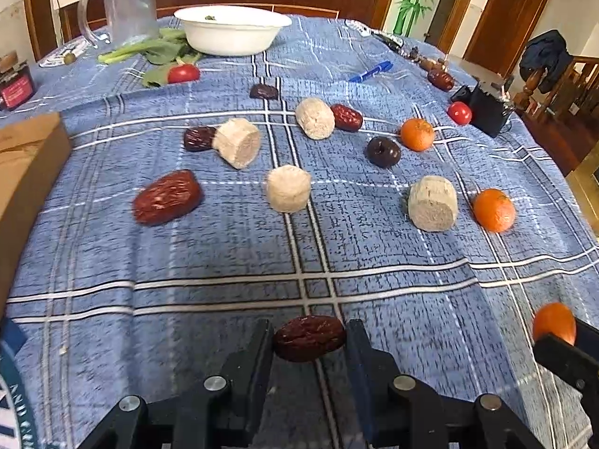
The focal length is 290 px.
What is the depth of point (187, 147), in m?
0.19
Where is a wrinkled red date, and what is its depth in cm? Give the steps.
Location: (309, 338)
Endpoints: (309, 315), (309, 362)
Size in the image = 362 - 315 = 47 px
True size ≈ 2.0 cm
Depth = focal length · true size / size in the image = 290 · 2.0 / 47 = 12.3 cm
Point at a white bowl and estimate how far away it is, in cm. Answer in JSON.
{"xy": [233, 29], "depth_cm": 24.6}
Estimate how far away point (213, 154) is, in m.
0.20
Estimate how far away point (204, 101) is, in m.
0.22
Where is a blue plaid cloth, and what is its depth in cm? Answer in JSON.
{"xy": [217, 265], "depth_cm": 15.0}
